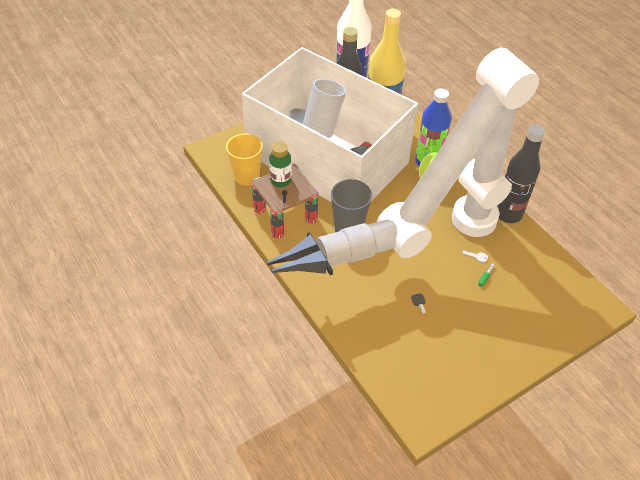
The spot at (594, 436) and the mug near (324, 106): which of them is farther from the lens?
spot at (594, 436)

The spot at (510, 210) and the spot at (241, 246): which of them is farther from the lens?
spot at (241, 246)

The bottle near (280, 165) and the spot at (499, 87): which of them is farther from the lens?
bottle near (280, 165)

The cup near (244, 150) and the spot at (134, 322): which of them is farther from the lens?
spot at (134, 322)

